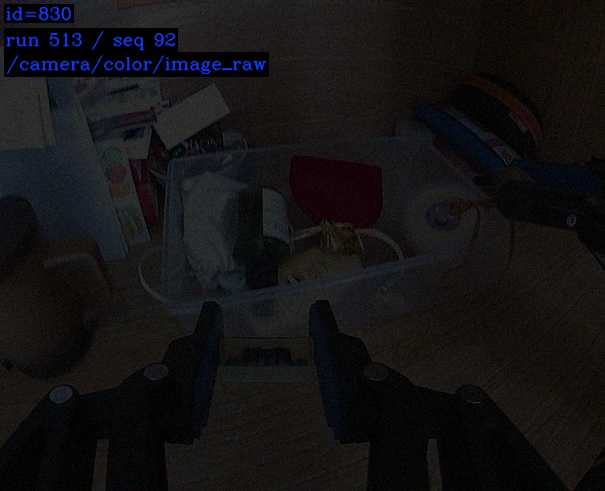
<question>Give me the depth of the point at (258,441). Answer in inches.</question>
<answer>The camera is 7.0 inches from the point at (258,441).</answer>
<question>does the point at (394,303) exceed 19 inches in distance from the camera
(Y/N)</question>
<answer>N</answer>
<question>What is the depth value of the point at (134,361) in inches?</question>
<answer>8.1 inches or so.</answer>
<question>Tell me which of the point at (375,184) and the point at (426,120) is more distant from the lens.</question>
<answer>The point at (426,120) is deeper.</answer>
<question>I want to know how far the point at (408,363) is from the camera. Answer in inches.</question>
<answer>The camera is 8.8 inches from the point at (408,363).</answer>
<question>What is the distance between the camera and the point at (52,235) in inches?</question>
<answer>Estimated at 9.1 inches.</answer>
